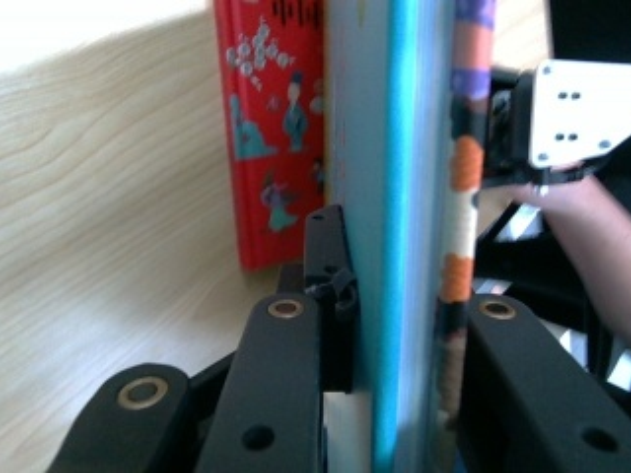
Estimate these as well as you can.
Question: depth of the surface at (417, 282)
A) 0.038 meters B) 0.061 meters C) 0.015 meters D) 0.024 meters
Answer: B) 0.061 meters

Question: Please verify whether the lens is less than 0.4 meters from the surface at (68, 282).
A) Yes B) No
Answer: A) Yes

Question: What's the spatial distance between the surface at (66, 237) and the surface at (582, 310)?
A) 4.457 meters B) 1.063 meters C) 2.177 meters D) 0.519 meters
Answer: D) 0.519 meters

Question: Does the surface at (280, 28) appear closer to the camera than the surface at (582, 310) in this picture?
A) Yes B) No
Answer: A) Yes

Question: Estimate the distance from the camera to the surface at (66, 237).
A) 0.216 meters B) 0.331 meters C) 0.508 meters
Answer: A) 0.216 meters

